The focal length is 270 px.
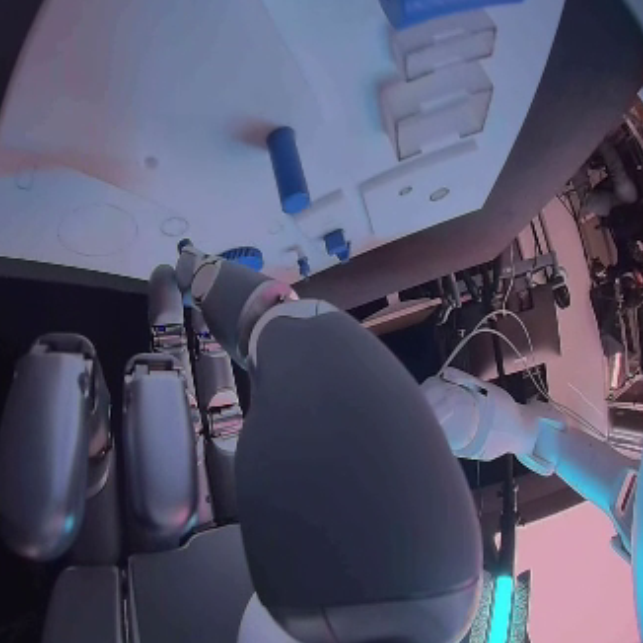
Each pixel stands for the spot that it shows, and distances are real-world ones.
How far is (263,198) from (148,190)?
0.090m

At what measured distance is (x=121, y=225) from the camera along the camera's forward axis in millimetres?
160

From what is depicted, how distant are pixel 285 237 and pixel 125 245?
0.159 meters

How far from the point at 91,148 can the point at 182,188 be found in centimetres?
6.8

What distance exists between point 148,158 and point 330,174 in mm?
135

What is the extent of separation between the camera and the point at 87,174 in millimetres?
108

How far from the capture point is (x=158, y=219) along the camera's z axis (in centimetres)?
17.5

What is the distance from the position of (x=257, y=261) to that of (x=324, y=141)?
140 millimetres

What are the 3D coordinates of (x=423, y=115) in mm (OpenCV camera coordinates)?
(68, -104, 149)

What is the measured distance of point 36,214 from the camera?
0.101 metres

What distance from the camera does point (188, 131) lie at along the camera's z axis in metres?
0.124

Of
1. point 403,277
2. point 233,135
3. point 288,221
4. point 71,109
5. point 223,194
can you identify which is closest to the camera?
point 71,109

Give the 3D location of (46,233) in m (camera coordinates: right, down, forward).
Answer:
(-0.189, -0.060, 0.118)

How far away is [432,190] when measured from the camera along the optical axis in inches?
10.21

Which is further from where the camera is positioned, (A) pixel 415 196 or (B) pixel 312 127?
(A) pixel 415 196

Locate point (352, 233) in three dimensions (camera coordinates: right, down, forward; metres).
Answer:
(0.037, -0.083, 0.312)

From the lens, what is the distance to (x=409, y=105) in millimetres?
139

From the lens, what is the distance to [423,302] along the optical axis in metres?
1.666

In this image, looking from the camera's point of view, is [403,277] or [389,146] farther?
[403,277]

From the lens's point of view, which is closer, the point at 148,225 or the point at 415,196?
the point at 148,225

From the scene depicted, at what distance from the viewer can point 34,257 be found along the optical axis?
125 mm

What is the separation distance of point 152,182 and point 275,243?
15.3 centimetres

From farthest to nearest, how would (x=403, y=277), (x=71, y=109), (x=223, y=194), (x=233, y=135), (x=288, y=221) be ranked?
(x=403, y=277), (x=288, y=221), (x=223, y=194), (x=233, y=135), (x=71, y=109)
